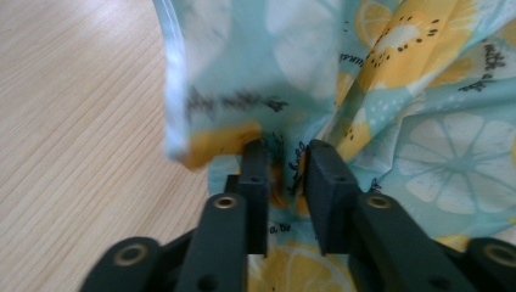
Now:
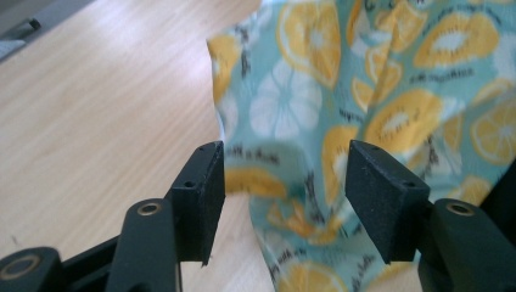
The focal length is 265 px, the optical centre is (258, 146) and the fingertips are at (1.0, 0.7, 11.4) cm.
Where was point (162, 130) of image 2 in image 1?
[107, 74]
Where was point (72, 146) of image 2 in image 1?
out of view
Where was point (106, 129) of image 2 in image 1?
[35, 76]
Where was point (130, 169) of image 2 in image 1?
[63, 125]
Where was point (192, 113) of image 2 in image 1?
[141, 57]
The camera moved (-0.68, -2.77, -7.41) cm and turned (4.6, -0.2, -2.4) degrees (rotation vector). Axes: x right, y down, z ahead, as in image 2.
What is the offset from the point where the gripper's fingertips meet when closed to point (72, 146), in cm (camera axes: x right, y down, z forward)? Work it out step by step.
In image 1: out of view, so can't triangulate
Depth by eye ≈ 28.2 cm
Right of the camera ≈ -20.0 cm
Down from the camera ≈ 0.0 cm
Offset = (right, down, depth) − fingertips = (-20.0, 0.0, 28.2) − (1.0, 0.7, 11.4) = (-21.0, -0.7, 16.8) cm
Would the fingertips close on that exact spot? no
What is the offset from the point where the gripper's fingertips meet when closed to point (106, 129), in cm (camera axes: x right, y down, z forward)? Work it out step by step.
In image 1: (35, 76)
Lens distortion: small
Corrected for the turn = (35, 76) rotated by (-4.6, 0.2, 2.4) degrees = (43, 90)
Parallax in x = 43 − 106 = -63 px
Pixels from centre = 43 − 258 = -215 px
Depth = (focal length × move right − pixels from centre × move ahead) ÷ parallax = (265 × (-0.68) − (-215) × (-7.41)) ÷ (-63) = (-180.2 − 1593.15) ÷ (-63) = -1773.35 ÷ (-63) = 28.1 cm
Right of the camera = (x − centre x) × depth ÷ focal length = (106 − 258) × 28.1 ÷ 265 = -16.1 cm
Down from the camera = (y − centre y) × depth ÷ focal length = (129 − 146) × 28.1 ÷ 265 = -1.8 cm
Offset = (right, down, depth) − fingertips = (-16.1, -1.8, 28.1) − (1.0, 0.7, 11.4) = (-17.1, -2.5, 16.7) cm
Would the fingertips close on that exact spot? no
